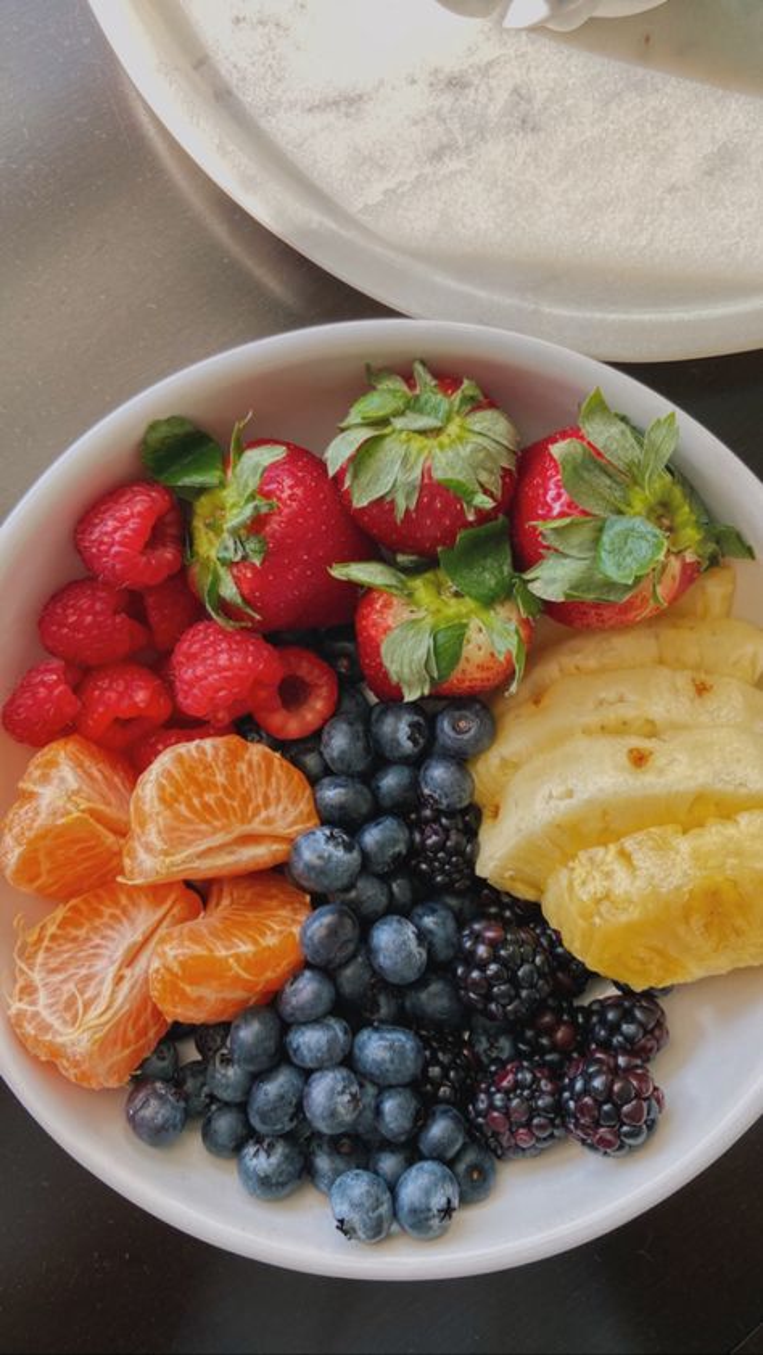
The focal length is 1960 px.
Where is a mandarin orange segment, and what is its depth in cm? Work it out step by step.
Position in the image: (95, 980)
Opposite edges: (57, 1067), (137, 887)
Apparent size = sqrt((137 - 57)**2 + (1067 - 887)**2) = 197 px
Physical size ~ 3.8 cm
Depth = focal length * physical size / apparent size = 1960 * 3.8 / 197 = 37.8 cm
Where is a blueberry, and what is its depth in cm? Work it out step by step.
Position in the image: (425, 1199)
Opposite edges: (419, 1238), (433, 1162)
Apparent size = sqrt((433 - 419)**2 + (1238 - 1162)**2) = 77 px
Physical size ~ 1.5 cm
Depth = focal length * physical size / apparent size = 1960 * 1.5 / 77 = 38.2 cm
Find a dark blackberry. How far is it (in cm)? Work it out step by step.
Position in the image: (610, 1103)
Opposite edges: (577, 1058), (641, 1144)
Apparent size = sqrt((641 - 577)**2 + (1144 - 1058)**2) = 107 px
Physical size ~ 2.1 cm
Depth = focal length * physical size / apparent size = 1960 * 2.1 / 107 = 38.5 cm
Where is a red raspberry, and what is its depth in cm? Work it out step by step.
Position in the image: (221, 671)
Opposite edges: (173, 683), (279, 658)
Apparent size = sqrt((279 - 173)**2 + (683 - 658)**2) = 109 px
Physical size ~ 2.1 cm
Depth = focal length * physical size / apparent size = 1960 * 2.1 / 109 = 37.8 cm
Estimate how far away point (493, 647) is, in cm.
37.0
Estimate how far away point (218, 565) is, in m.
0.38
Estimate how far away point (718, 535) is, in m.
0.38
